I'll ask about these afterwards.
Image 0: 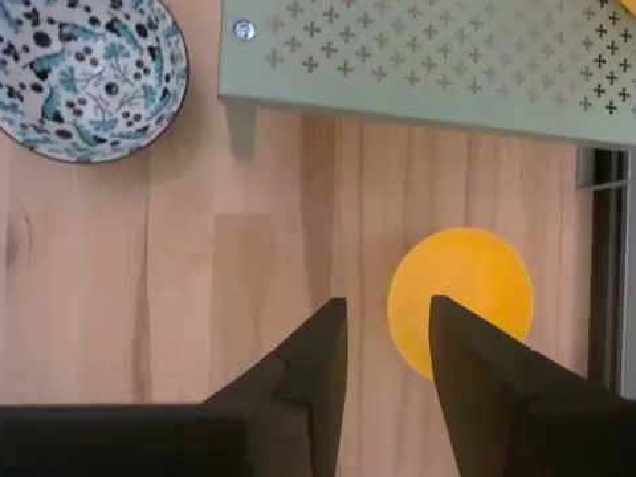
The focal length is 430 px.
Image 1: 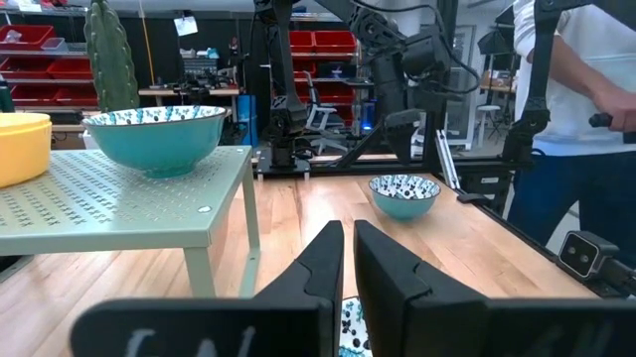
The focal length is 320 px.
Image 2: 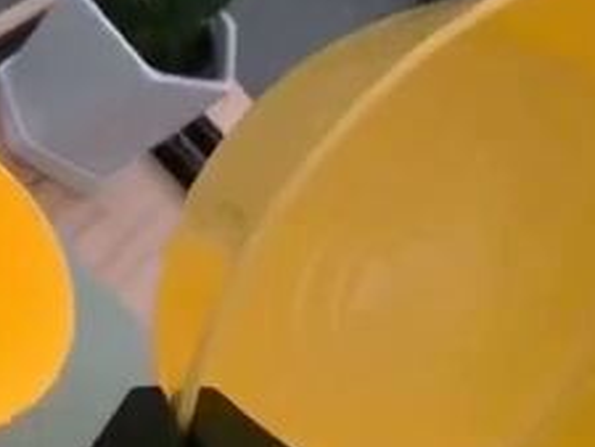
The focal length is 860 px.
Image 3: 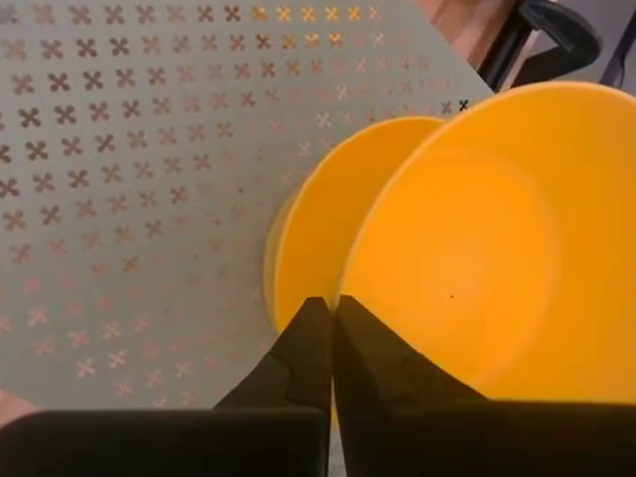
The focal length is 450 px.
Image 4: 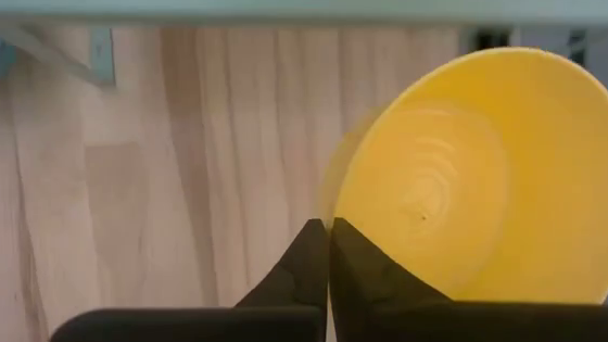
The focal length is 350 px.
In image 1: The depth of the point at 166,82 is 457.3cm.
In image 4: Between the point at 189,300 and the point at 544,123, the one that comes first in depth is the point at 544,123.
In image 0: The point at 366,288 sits 35.2cm from the camera.
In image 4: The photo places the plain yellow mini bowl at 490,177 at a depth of 15.0cm.
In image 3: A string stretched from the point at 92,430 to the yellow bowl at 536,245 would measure 15.5cm.
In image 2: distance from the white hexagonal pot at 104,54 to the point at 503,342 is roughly 42.8cm
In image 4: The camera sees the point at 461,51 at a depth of 32.4cm.
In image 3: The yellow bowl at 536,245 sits 15.7cm from the camera.
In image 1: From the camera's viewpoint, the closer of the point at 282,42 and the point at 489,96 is the point at 282,42.
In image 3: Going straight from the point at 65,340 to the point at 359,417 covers 12.5cm.
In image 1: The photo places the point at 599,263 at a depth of 36.7cm.
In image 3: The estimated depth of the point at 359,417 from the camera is 7.6cm.
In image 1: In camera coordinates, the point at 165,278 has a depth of 40.2cm.
